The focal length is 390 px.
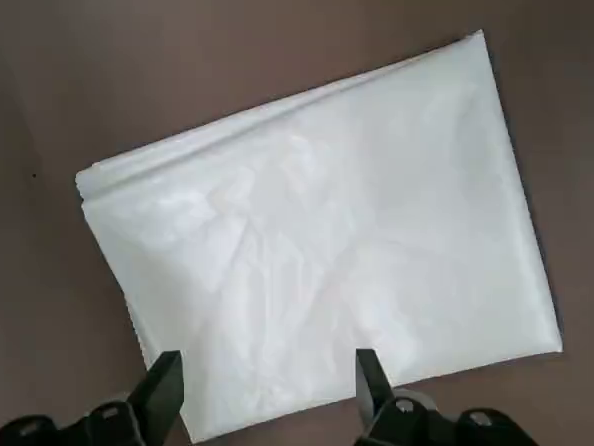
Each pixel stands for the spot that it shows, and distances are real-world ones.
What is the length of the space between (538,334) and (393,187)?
169 millimetres

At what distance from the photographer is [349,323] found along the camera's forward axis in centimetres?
33.6

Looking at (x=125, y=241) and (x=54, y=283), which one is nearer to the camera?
(x=125, y=241)

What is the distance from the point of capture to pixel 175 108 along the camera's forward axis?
34.5 centimetres

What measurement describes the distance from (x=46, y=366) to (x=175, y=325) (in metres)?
0.160

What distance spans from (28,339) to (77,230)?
134mm

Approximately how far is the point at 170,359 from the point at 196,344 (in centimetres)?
23.7

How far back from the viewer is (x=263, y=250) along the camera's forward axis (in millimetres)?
339

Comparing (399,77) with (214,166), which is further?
(214,166)

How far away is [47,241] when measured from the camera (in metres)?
0.381

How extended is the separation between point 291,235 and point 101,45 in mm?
245

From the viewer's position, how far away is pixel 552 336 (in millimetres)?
316

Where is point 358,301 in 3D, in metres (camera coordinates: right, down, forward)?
(0.053, 0.067, 0.332)

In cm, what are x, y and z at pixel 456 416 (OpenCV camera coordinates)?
(14.1, 17.1, 34.0)

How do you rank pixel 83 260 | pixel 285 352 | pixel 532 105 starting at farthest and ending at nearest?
pixel 83 260, pixel 285 352, pixel 532 105

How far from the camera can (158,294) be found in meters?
0.362

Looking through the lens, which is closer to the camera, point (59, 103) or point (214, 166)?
point (214, 166)

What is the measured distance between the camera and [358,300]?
33.2 cm

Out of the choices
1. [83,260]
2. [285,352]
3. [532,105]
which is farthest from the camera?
[83,260]

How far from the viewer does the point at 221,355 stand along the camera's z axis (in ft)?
1.173

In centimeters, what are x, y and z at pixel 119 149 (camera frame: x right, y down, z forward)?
(-16.5, -6.8, 35.7)

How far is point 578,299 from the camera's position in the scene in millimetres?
314

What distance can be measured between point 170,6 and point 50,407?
419 millimetres
